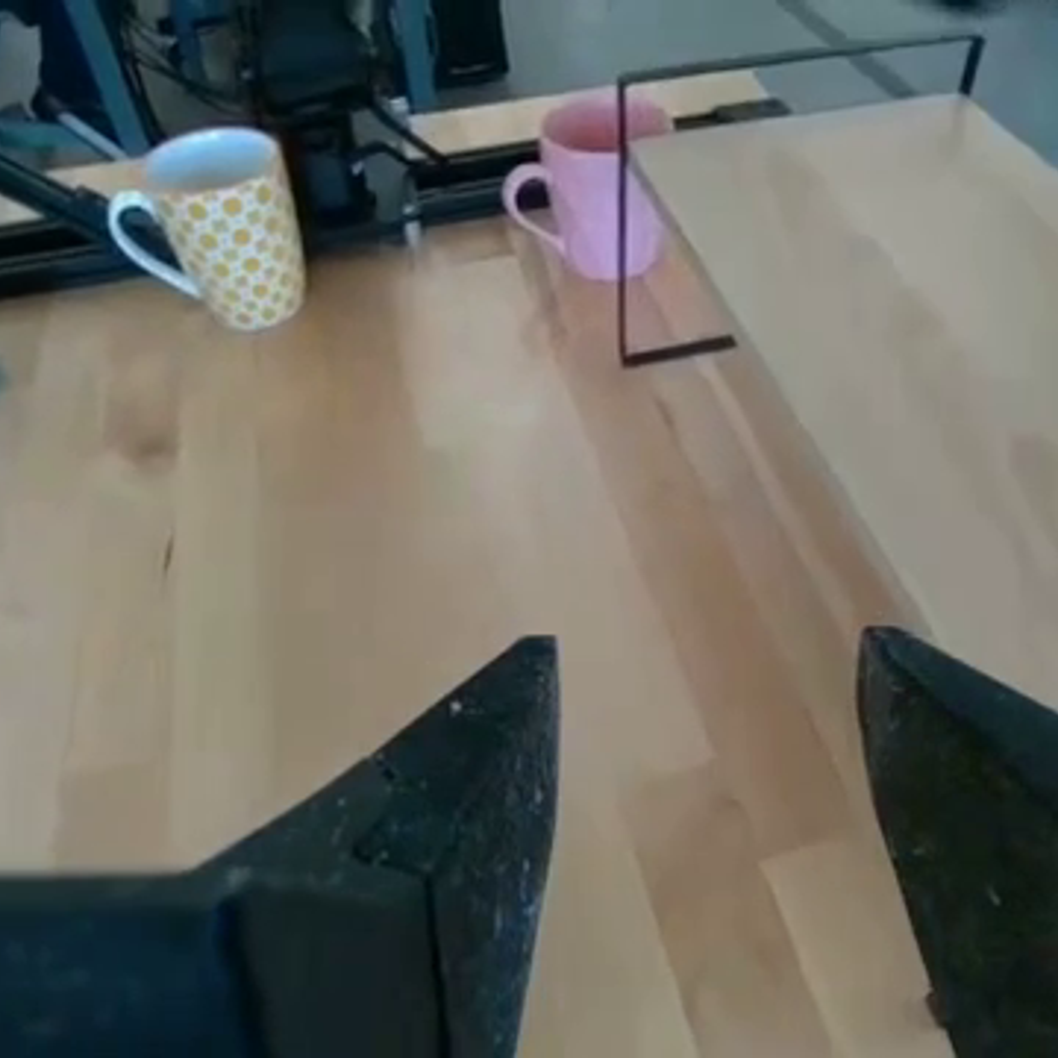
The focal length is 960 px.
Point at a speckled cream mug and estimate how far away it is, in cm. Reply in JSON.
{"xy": [216, 186], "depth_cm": 62.3}
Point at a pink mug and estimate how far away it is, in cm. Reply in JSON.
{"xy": [574, 166], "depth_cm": 61.1}
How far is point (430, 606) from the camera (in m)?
0.48
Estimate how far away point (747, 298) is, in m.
0.40
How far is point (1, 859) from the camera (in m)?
0.40
